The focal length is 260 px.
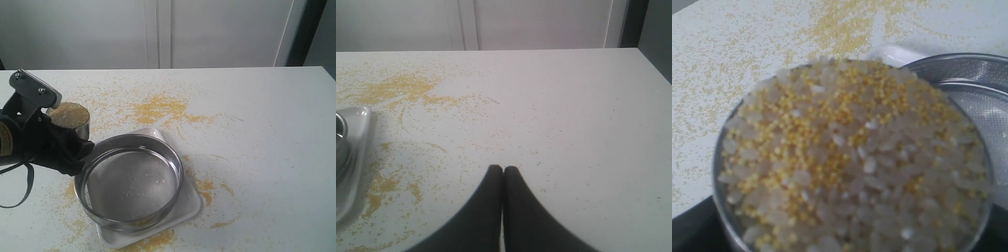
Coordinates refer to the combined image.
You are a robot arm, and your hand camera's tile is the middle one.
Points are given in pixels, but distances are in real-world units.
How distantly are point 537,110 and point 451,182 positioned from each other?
0.210m

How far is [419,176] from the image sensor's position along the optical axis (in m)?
0.360

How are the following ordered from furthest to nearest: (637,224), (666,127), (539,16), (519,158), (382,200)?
(539,16) → (666,127) → (519,158) → (382,200) → (637,224)

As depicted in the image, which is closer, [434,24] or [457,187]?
[457,187]

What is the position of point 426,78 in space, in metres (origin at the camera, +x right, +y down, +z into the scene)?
(-0.178, -0.084, 0.602)

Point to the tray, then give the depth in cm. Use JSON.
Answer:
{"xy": [358, 151], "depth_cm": 39.4}

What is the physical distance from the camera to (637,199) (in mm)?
315

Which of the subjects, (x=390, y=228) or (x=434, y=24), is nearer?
(x=390, y=228)

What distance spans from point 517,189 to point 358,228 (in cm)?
28.8

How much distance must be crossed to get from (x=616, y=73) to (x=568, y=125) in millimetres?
231

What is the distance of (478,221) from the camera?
0.072 meters

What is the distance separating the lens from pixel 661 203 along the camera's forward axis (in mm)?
308

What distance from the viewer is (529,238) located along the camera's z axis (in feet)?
0.213

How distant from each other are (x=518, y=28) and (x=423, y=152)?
2.142 feet

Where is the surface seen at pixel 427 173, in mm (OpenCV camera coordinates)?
(-106, 83, 363)

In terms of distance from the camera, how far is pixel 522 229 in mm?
70

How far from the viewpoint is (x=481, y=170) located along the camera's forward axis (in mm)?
363

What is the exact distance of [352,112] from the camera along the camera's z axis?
48.2cm
